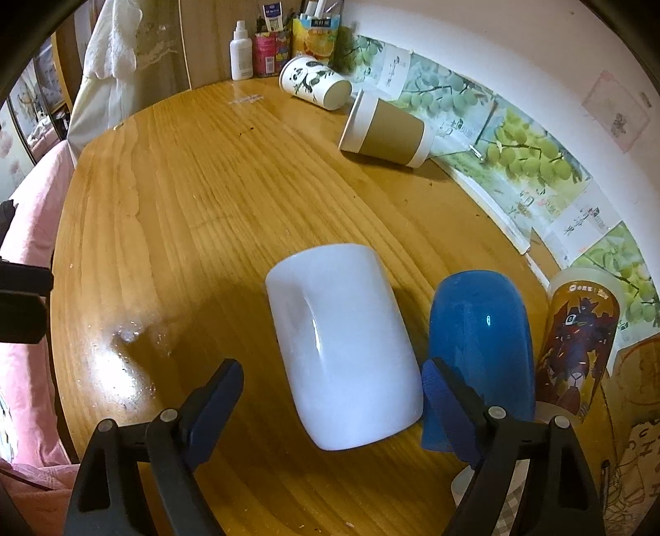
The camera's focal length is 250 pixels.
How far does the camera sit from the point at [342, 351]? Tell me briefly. The point at [342, 351] sits about 10.1 centimetres away.
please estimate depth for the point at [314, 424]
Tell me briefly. It's roughly 9.9 centimetres from the lens.
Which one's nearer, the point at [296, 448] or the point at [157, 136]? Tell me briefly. Should be the point at [296, 448].
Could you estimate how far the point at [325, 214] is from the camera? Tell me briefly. The depth is 19.8 centimetres.
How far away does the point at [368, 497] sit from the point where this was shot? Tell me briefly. Looks like 11.5 centimetres.
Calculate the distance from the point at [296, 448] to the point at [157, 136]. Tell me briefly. ~39.7 centimetres
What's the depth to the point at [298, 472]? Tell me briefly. The depth is 12.0 centimetres.
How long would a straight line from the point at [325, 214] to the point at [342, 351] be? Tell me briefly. About 13.0 centimetres apart.
